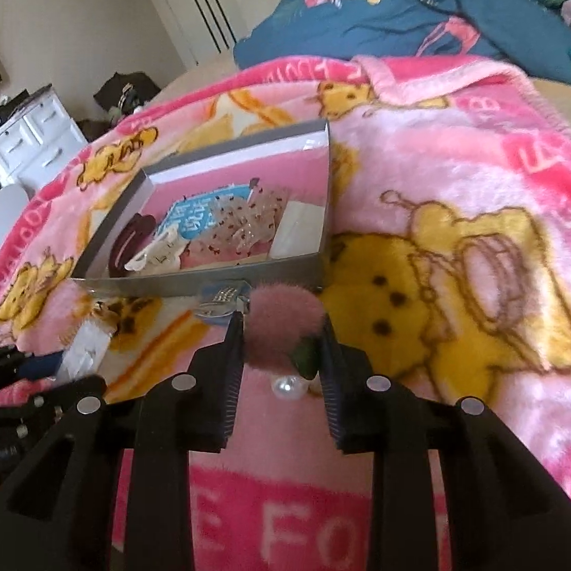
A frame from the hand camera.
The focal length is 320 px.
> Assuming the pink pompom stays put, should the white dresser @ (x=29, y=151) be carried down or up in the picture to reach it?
down
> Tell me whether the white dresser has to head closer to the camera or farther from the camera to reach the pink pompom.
closer
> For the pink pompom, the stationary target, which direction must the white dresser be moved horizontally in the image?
right
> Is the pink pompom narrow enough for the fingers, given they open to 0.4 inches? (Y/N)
N
